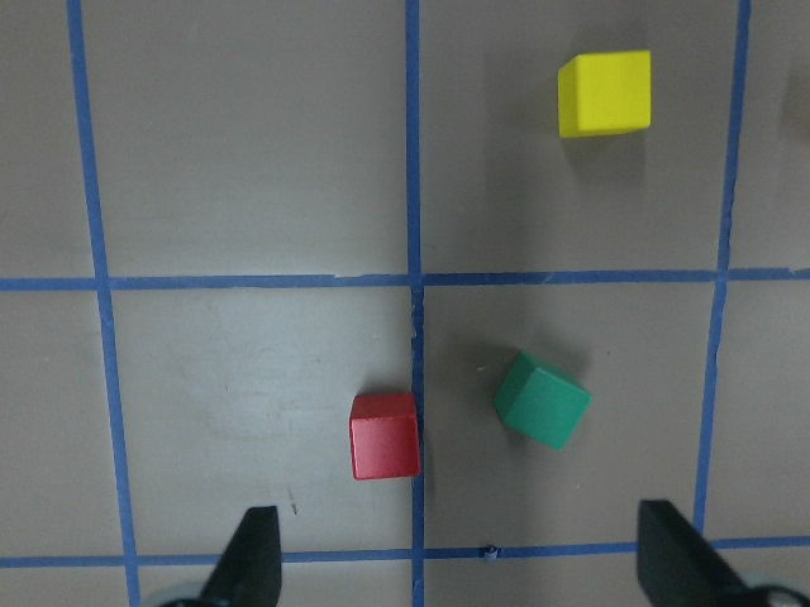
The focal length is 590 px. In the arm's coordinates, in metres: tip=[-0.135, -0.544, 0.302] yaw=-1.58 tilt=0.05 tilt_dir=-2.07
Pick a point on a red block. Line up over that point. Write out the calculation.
Red block: at (384, 430)
Going straight down, the gripper lands at: (411, 327)
Error right in the picture: about -0.023 m
Error up in the picture: about -0.067 m
Picture right, in the arm's axes = (cos(yaw), sin(yaw)) = (cos(-1.58), sin(-1.58)) = (-0.009, -1.000)
Picture up, in the arm's axes = (-sin(yaw), cos(yaw)) = (1.000, -0.009)
Move = error right * picture right + error up * picture up = -0.023 * (-0.009, -1.000) + (-0.067) * (1.000, -0.009) = (-0.067, 0.024) m
New position = tip + move = (-0.135, -0.544) + (-0.067, 0.024) = (-0.202, -0.520) m
Distance to move = sqrt((-0.067)^2 + 0.024^2) = 0.071 m
Lined up before the move (within 0.02 m)? 0.071 >= 0.02, so no
